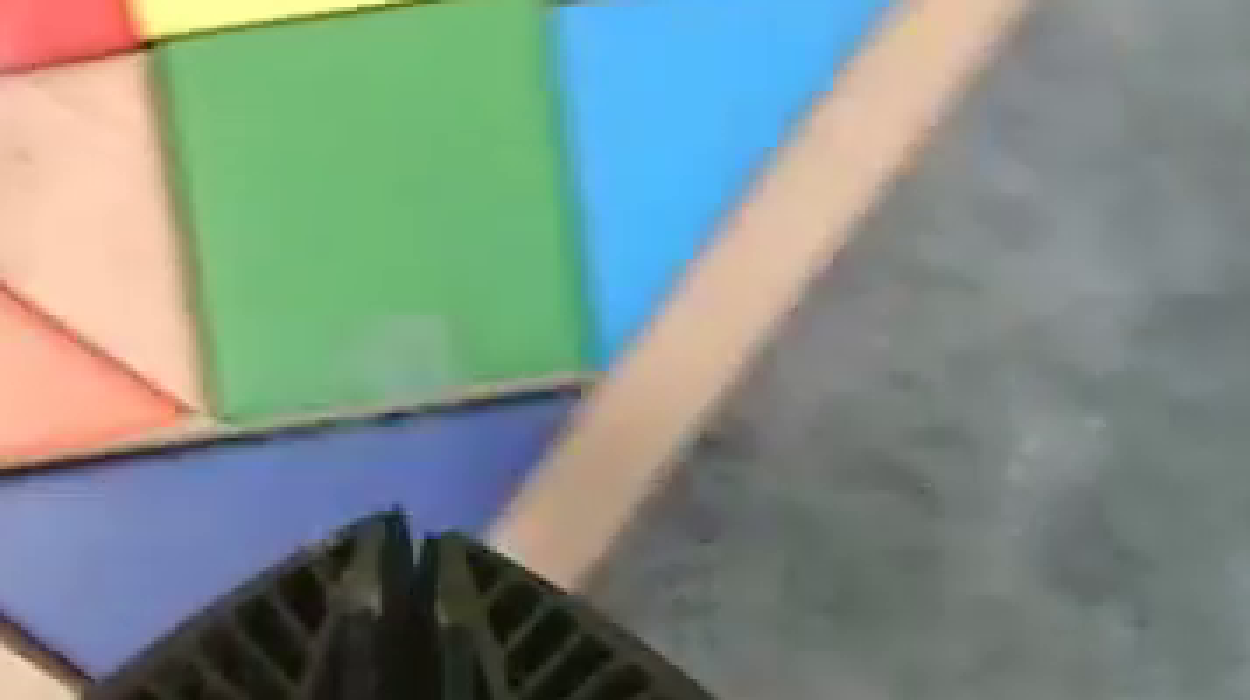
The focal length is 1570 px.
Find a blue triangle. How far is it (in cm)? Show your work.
Location: (688, 85)
Edges: (562, 7), (760, 162)
Size in pixels = √((760 − 562)² + (162 − 7)²) = 251 px
Real size ≈ 2.3 cm
Distance = focal length × real size / size in pixels = 1570 × 2.3 / 251 = 14.4 cm
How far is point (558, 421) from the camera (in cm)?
14.8
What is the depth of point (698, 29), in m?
0.145
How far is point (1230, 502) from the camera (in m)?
0.161
